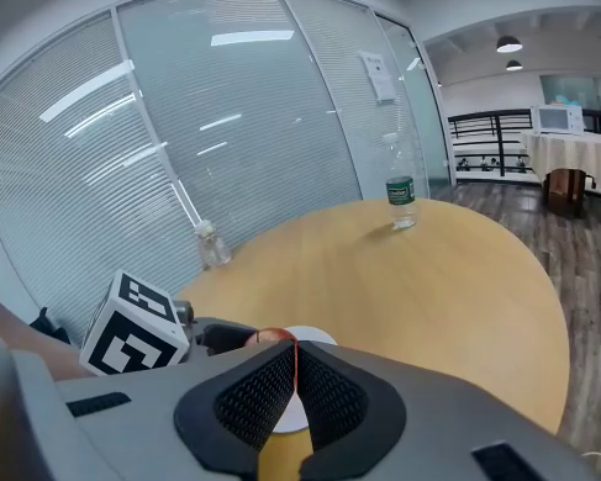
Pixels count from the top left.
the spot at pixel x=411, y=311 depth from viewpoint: 23.8 cm
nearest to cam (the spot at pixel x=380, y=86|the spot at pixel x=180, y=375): the spot at pixel x=180, y=375
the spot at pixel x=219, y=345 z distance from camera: 20.9 cm
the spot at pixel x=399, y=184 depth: 39.3 cm
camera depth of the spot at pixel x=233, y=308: 41.1 cm
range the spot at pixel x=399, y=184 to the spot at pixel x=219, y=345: 46.4 cm
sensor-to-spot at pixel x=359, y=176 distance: 130.6 cm
